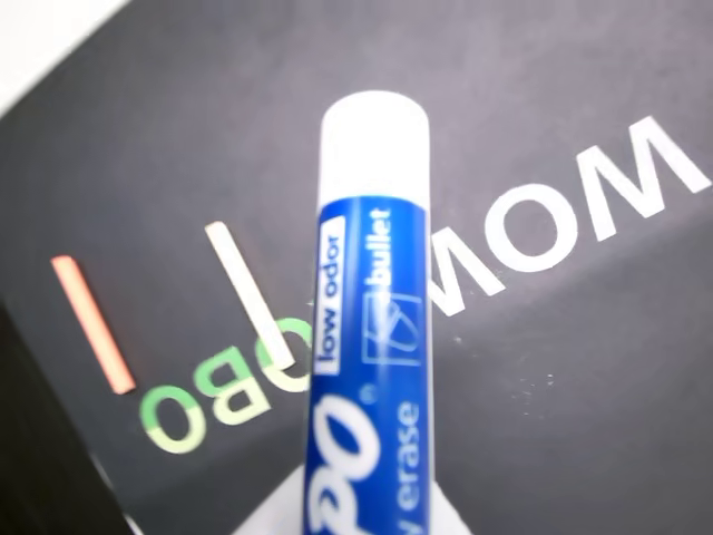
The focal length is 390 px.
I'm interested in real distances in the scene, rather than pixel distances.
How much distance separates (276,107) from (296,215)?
53 millimetres

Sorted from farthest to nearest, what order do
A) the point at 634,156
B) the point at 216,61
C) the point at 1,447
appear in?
the point at 1,447
the point at 216,61
the point at 634,156

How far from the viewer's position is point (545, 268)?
0.594ft

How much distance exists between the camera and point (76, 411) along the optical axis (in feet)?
0.769

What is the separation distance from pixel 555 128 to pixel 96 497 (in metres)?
0.331

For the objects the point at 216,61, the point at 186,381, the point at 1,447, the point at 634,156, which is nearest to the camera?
the point at 634,156

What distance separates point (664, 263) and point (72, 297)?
298mm

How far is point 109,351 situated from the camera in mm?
218

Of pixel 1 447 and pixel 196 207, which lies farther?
pixel 1 447

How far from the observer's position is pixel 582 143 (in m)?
0.171

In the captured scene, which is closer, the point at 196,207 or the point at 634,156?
the point at 634,156

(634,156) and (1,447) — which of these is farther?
(1,447)

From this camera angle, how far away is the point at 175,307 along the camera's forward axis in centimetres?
21.5

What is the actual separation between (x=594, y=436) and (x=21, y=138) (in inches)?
13.43

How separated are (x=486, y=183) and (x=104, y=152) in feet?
0.652

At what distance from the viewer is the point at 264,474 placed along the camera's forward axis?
0.219 metres

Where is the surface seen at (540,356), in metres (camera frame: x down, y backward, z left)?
(0.040, -0.187, -0.090)

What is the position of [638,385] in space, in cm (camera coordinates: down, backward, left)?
(5.3, -18.1, -13.3)

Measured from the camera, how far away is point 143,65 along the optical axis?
0.648 ft

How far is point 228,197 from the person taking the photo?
0.659 feet

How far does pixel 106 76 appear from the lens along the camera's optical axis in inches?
7.92

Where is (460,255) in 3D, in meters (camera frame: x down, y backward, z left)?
(-0.008, -0.186, -0.051)

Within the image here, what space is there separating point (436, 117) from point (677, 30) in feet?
0.348
